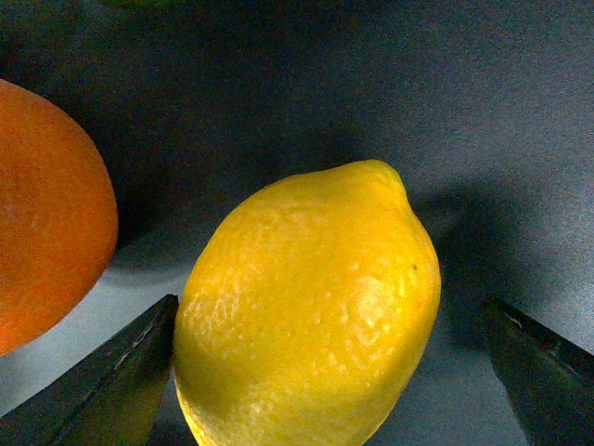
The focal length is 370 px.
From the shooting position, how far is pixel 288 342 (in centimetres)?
7.5

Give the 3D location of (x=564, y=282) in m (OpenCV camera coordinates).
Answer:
(0.084, 0.017, 0.114)

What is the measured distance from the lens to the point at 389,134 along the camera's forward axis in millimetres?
124

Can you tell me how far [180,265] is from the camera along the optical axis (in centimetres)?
15.8

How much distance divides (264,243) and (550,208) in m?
0.092

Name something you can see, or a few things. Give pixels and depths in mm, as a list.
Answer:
- large black metal shelf [464,111]: 118 mm
- small bright-yellow smooth-skinned lemon [306,317]: 74 mm
- round orange [46,205]: 101 mm

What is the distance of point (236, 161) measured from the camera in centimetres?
14.2

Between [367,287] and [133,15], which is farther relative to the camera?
[133,15]

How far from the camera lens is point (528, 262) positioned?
117mm

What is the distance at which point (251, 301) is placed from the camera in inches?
3.02

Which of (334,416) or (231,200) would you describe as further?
(231,200)

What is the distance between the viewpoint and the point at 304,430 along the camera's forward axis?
3.01 inches

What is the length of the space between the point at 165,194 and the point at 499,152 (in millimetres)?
125

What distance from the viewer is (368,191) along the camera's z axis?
0.083 m

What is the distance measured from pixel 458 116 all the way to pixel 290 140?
0.057m

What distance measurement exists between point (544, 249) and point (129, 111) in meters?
0.160

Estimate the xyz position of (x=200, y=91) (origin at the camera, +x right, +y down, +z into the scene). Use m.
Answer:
(-0.037, -0.052, 0.141)

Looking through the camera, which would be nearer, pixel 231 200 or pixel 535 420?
pixel 535 420
